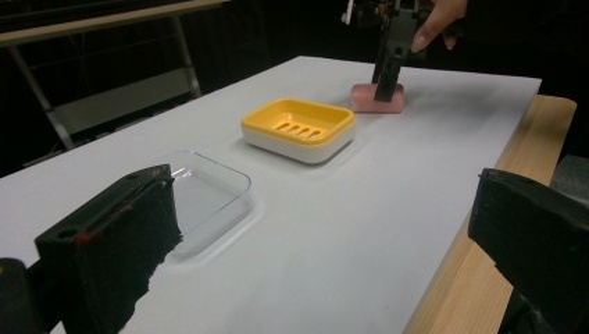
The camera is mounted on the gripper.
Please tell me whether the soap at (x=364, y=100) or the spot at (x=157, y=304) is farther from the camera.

soap at (x=364, y=100)

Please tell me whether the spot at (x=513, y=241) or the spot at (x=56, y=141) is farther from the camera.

spot at (x=56, y=141)

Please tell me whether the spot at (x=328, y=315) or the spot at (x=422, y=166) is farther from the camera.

spot at (x=422, y=166)

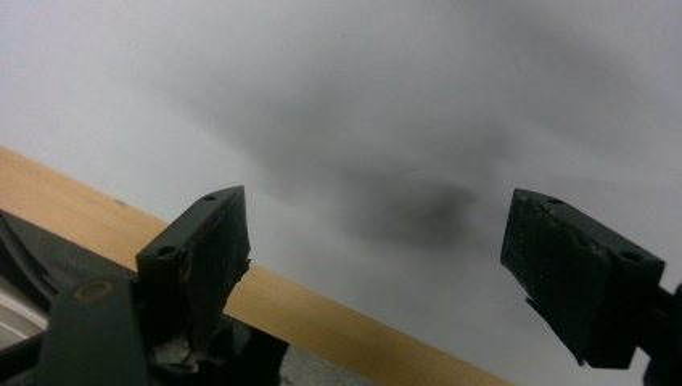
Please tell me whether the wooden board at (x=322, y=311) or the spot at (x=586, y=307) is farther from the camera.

wooden board at (x=322, y=311)

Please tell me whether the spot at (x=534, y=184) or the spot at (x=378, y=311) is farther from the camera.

spot at (x=378, y=311)

